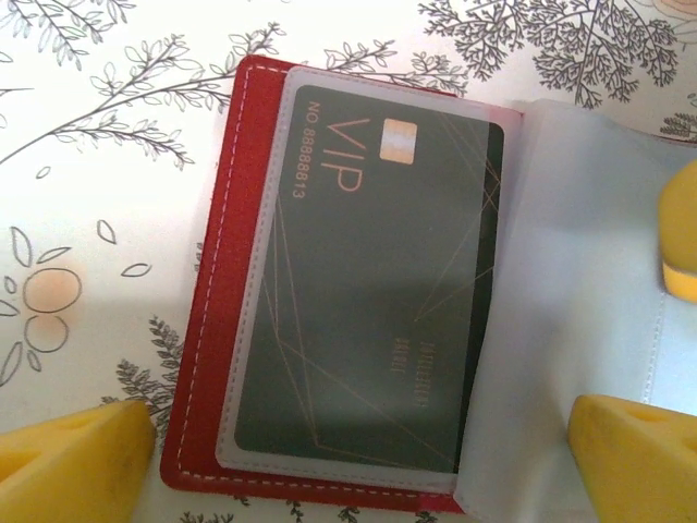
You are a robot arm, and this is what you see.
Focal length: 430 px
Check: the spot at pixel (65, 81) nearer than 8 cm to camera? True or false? False.
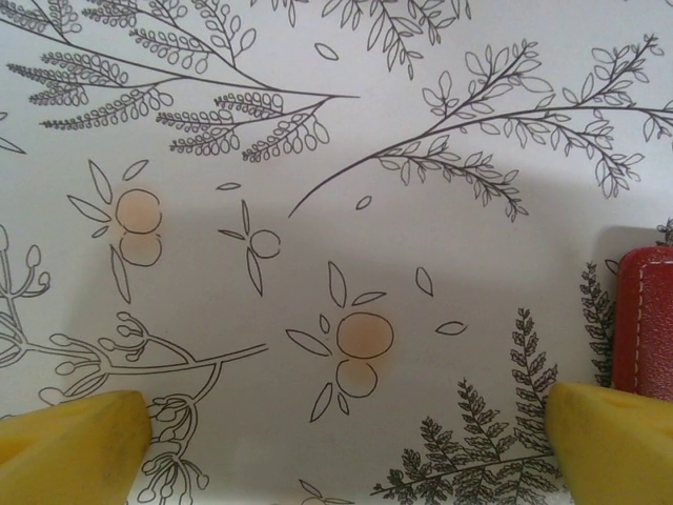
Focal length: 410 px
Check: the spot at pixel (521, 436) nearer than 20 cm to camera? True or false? True.
